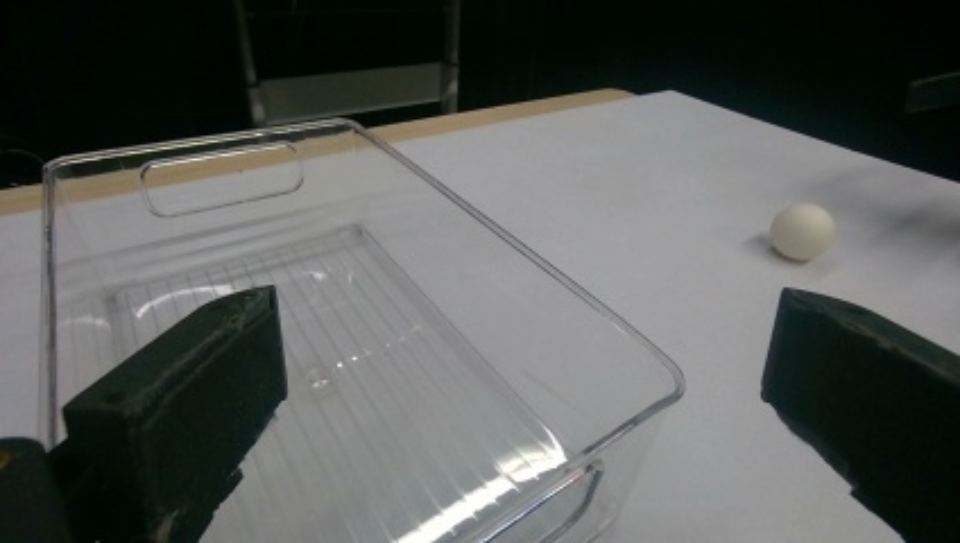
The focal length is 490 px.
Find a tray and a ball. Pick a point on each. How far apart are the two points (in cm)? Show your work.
Tray: pixel (544, 295), depth ≈ 20.3 cm
Ball: pixel (802, 231), depth ≈ 34.2 cm
Difference in the image plane ≈ 20.3 cm
Depth difference = 34.2 - 20.3 = 13.9 cm
Distance = sqrt(difference in the image plane^2 + depth difference^2) = sqrt(20.3^2 + 13.9^2) = 24.6 cm
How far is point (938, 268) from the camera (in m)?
0.37
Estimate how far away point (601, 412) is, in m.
0.20
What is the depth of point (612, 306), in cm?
31.0
